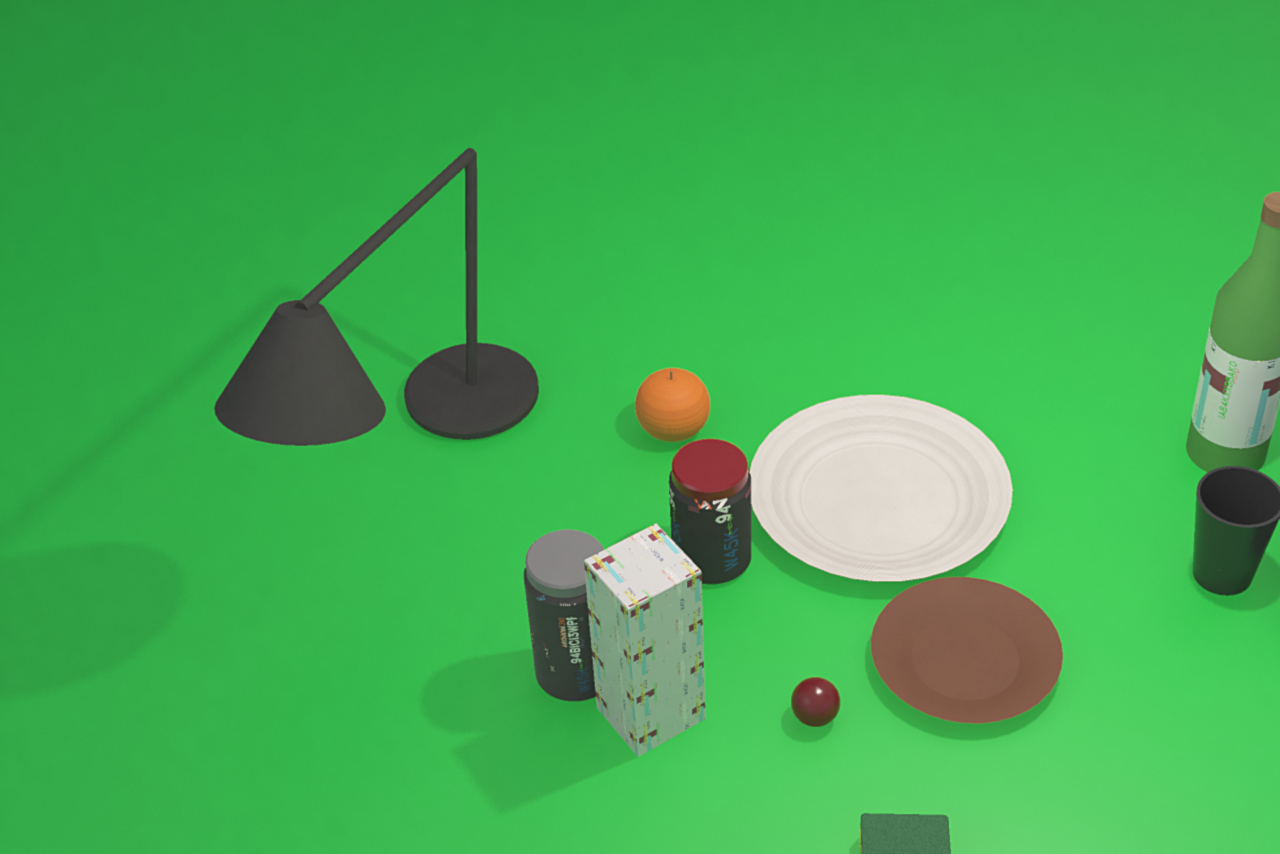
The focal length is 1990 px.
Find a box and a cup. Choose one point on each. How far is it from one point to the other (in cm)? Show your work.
Box: pixel (647, 638), depth ≈ 160.5 cm
Cup: pixel (1233, 527), depth ≈ 172.7 cm
Gap across the image ≈ 51.6 cm
Depth gap = 172.7 − 160.5 = 12.2 cm
Total distance = √(gap across the image² + depth gap²) = √(51.6² + 12.2²) = 53.0 cm
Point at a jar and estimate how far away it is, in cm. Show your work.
Pixel: (712, 508)
Opposite edges: (708, 439), (713, 583)
Apparent span = √((713 − 708)² + (583 − 439)²) = 144 px
Physical span ≈ 13.6 cm
Distance = focal length × physical span / apparent span = 1990 × 13.6 / 144 = 187.9 cm
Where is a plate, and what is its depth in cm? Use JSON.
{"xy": [880, 488], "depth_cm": 191.3}
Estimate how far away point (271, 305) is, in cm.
215.7
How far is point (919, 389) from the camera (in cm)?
201.8
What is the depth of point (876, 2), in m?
2.548
